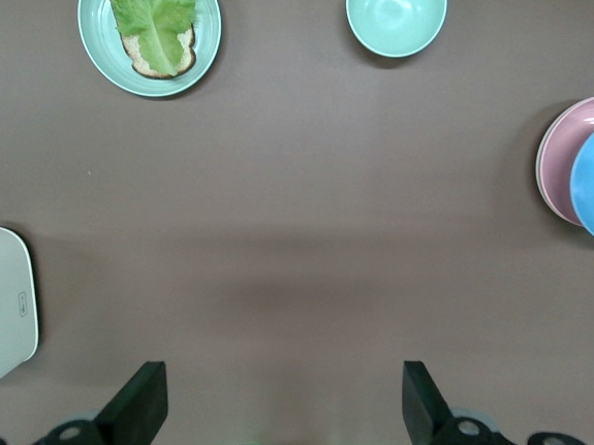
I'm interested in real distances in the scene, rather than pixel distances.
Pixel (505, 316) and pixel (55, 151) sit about 0.77 m from each other.
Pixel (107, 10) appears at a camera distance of 0.57 m.
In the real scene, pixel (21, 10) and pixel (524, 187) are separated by 0.80 m, point to point.
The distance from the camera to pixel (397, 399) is 0.69 m.
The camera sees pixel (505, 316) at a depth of 0.65 m.
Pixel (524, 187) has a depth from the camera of 0.61 m.
